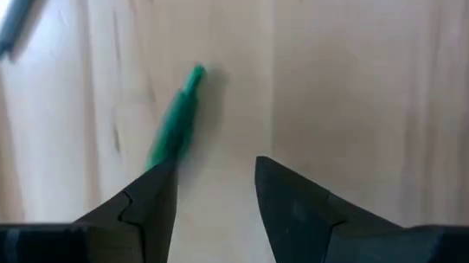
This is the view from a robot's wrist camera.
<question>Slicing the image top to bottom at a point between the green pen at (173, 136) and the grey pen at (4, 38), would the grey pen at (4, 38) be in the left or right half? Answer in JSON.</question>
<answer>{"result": "left"}</answer>
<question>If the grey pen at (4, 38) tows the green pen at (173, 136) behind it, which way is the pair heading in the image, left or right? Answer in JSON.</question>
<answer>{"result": "left"}</answer>
